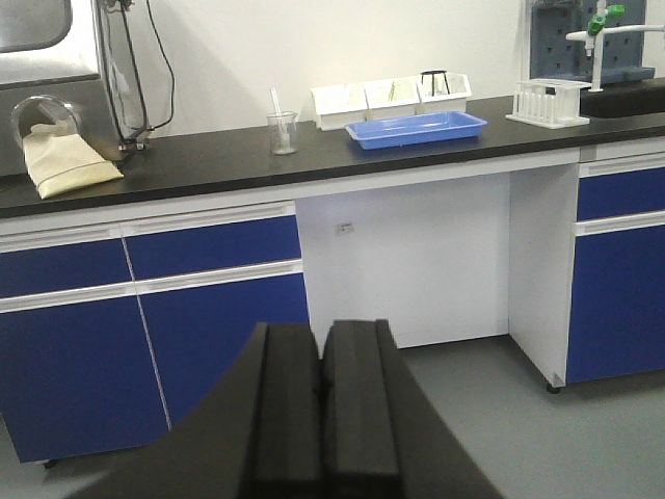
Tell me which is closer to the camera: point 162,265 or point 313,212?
point 162,265

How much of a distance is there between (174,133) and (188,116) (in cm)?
7.9

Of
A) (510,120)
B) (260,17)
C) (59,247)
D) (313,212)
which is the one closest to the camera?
(59,247)

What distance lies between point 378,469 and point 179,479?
0.026 metres

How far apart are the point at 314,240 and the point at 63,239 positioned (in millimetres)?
695

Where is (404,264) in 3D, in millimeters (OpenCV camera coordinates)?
(272, 117, 1615)

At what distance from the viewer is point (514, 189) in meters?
1.527

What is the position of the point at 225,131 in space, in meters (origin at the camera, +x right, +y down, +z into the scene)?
(-0.315, -0.328, 1.753)

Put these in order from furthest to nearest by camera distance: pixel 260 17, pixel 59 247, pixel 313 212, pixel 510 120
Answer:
pixel 260 17, pixel 313 212, pixel 510 120, pixel 59 247

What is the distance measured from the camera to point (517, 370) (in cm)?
157.5

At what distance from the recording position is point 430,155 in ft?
3.693

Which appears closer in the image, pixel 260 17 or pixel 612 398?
pixel 612 398

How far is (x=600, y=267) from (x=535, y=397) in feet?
1.422

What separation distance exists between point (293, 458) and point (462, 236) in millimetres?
1592

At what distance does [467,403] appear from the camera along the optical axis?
4.800 ft

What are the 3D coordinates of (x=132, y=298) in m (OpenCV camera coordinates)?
(-0.428, 0.165, 1.190)

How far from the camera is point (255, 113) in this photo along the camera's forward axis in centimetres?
179.1

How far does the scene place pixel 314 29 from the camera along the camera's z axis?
5.626 ft

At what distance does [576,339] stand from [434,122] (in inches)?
27.10

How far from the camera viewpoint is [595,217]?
1.225 meters

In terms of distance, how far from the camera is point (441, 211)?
1.567 m

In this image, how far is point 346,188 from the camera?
1.140m

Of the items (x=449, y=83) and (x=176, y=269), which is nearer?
(x=176, y=269)
